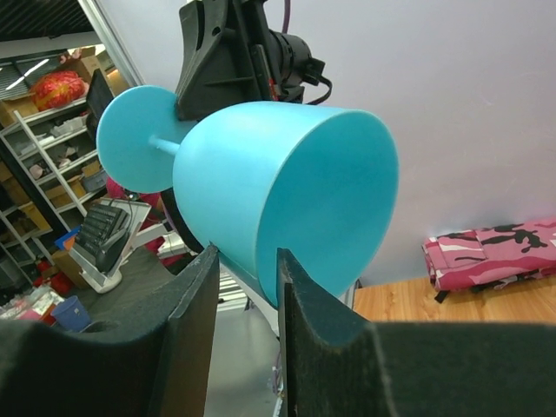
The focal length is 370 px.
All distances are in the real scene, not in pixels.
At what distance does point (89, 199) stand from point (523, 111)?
4393mm

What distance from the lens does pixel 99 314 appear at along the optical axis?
3.236 meters

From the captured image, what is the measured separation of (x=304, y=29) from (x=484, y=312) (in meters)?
0.625

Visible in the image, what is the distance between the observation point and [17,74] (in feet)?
12.843

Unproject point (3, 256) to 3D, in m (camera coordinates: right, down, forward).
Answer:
(-2.980, 0.525, 3.899)

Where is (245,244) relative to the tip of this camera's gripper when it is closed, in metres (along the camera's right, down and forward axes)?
(0.001, -0.006, -0.021)

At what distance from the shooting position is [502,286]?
0.721 meters

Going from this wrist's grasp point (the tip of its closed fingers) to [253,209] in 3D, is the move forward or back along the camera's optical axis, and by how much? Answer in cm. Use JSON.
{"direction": "back", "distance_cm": 2.6}

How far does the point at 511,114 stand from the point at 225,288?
34.22 inches

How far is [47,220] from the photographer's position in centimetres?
404.3

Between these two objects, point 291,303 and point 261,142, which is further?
point 261,142

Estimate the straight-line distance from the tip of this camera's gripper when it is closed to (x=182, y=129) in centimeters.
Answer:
14.1

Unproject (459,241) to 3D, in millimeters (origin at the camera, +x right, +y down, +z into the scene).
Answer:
(373, 67, 785)

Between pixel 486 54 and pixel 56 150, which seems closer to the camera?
pixel 486 54

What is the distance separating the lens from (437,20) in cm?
65.4

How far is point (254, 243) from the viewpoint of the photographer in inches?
4.90

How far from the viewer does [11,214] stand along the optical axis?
4103 millimetres

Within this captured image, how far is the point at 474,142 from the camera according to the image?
739mm

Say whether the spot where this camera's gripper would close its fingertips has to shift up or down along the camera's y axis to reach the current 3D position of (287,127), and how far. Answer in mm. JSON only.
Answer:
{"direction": "up", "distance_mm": 47}

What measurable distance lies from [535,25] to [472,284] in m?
0.458

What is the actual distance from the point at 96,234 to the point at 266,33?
73.8 cm

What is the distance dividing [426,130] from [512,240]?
267 millimetres

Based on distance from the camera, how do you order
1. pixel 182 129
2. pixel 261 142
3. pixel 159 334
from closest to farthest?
pixel 159 334 < pixel 261 142 < pixel 182 129

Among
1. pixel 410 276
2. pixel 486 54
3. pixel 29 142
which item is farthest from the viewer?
pixel 29 142

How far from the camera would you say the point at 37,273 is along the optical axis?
4.032m

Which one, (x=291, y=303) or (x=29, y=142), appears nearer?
(x=291, y=303)

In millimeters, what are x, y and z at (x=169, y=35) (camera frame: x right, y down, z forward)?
(-230, -368, 779)
